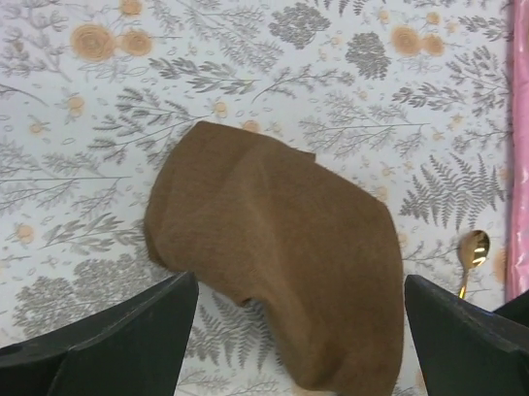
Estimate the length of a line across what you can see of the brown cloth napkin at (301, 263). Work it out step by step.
True size ≈ 30.2 cm
Endpoints: (178, 146), (400, 358)
Size in the image = √((400 - 178)² + (358 - 146)²) = 307 px
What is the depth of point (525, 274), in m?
0.47
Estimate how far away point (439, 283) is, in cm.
45.2
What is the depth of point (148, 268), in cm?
36.7
